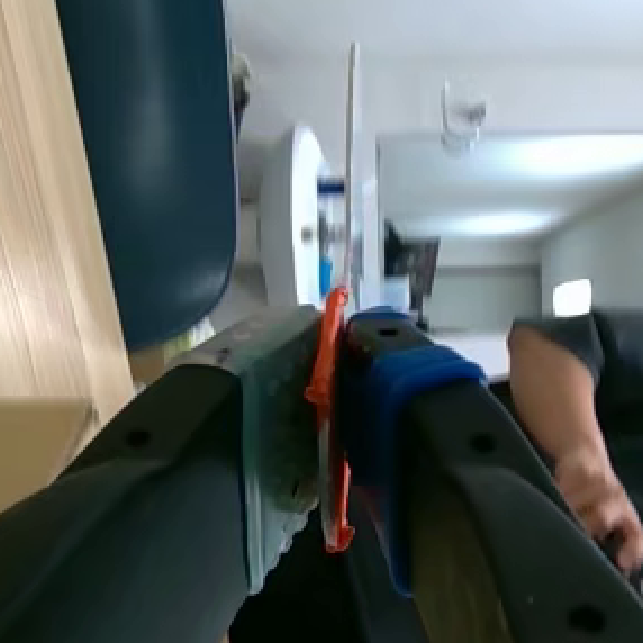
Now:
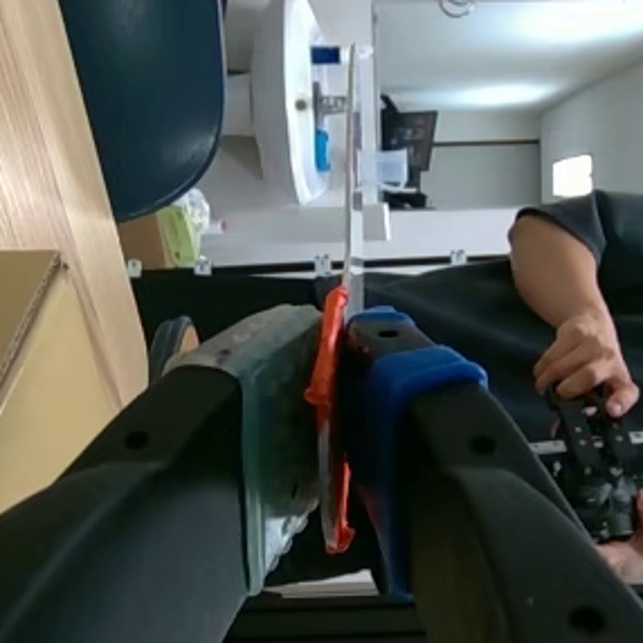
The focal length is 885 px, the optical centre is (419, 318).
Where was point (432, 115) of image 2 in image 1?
[434, 242]
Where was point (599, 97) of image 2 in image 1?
[597, 226]
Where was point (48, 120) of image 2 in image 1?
[70, 258]
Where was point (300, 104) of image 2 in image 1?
[305, 233]
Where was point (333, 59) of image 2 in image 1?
[339, 190]
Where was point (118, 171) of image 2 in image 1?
[132, 305]
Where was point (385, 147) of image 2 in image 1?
[388, 273]
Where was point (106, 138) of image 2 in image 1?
[123, 273]
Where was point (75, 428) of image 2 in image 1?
hidden
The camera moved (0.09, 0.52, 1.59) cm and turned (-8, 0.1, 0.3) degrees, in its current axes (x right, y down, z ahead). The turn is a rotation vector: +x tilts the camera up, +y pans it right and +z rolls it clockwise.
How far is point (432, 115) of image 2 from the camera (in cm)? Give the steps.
In image 1: (434, 242)
Lens distortion: small
Without the rotation = (434, 242) rotated by (8, -0.1, -0.3) degrees = (432, 115)
Shift in x = 432 - 432 = 0 px, too small to triangulate
Estimated depth ≈ 312.1 cm
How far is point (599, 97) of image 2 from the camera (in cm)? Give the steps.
In image 1: (597, 226)
Lens distortion: small
Without the rotation = (597, 226) rotated by (8, -0.1, -0.3) degrees = (599, 98)
Shift in y = 98 - 97 = 1 px, too small to triangulate
Estimated depth ≈ 316.9 cm
